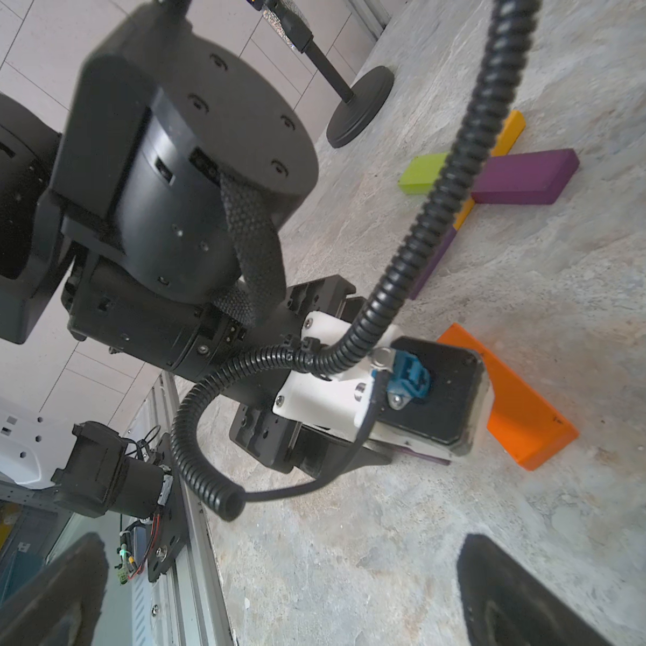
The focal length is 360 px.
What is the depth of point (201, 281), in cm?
14.3
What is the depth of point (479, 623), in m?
0.09
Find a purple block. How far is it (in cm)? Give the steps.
Position in the image: (525, 178)
Endpoints: (522, 153), (527, 204)
Size in the image = √((527 − 522)² + (204 − 153)²) = 51 px
Actual size ≈ 3.5 cm
Distance from the camera = focal length × actual size ÷ size in the image = 360 × 3.5 ÷ 51 = 24.7 cm
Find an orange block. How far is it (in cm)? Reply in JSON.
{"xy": [529, 427], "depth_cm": 18.0}
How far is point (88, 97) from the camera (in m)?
0.11
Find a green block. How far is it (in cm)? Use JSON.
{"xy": [421, 173], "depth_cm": 33.9}
